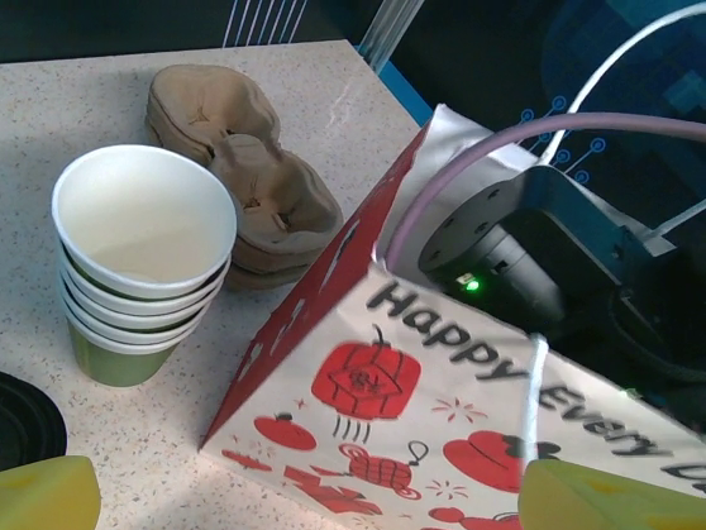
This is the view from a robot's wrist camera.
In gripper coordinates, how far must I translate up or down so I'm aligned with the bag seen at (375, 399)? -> Down by 7.1cm.
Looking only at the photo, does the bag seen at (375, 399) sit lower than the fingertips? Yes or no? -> No.
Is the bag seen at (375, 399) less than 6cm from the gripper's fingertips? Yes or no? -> No.
